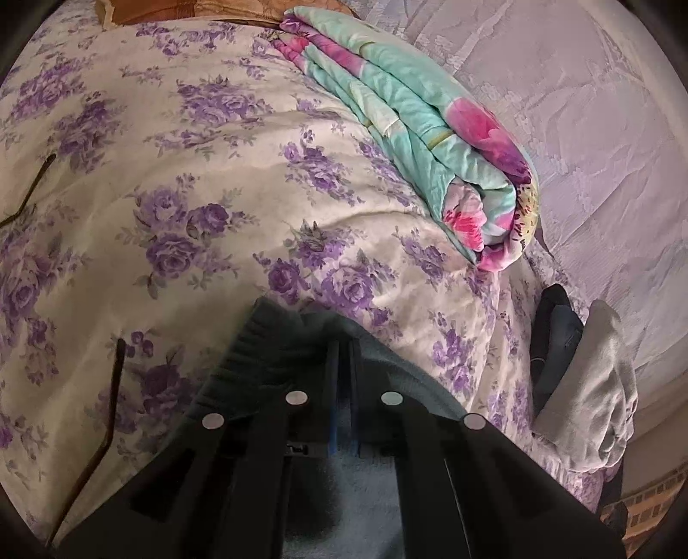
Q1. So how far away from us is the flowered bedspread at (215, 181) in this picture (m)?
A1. Approx. 0.112 metres

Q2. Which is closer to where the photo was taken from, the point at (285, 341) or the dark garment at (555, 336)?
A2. The point at (285, 341)

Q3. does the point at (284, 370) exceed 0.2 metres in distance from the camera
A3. No

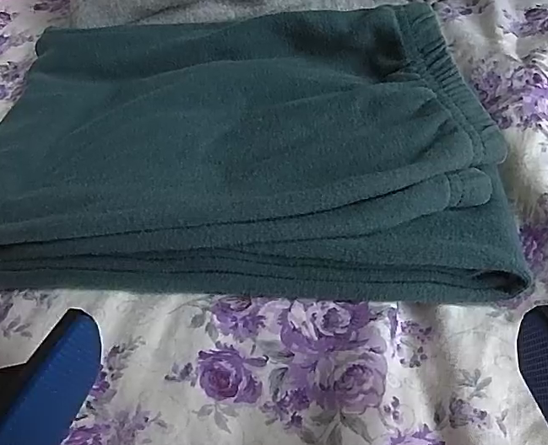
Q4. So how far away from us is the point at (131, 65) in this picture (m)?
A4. Approx. 0.267 metres

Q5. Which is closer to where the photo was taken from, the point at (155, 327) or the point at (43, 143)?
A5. The point at (155, 327)

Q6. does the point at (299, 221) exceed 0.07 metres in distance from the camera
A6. Yes

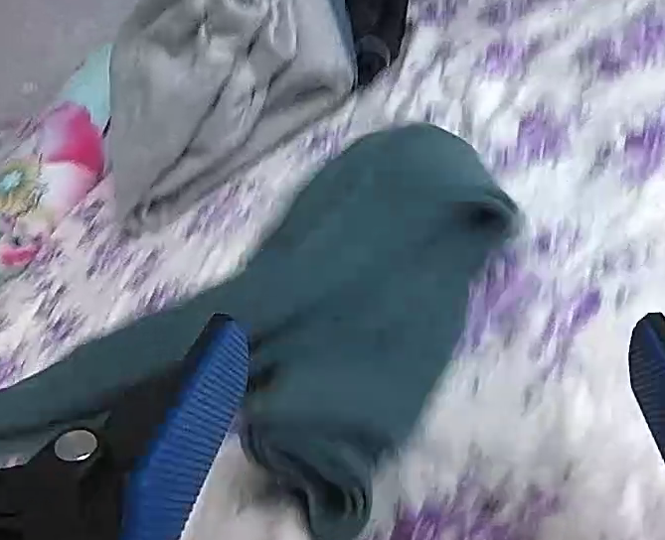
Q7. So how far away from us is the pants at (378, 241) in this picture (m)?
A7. Approx. 0.251 metres

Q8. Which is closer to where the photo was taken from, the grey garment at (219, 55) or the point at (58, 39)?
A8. The grey garment at (219, 55)

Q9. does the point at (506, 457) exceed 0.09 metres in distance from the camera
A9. Yes

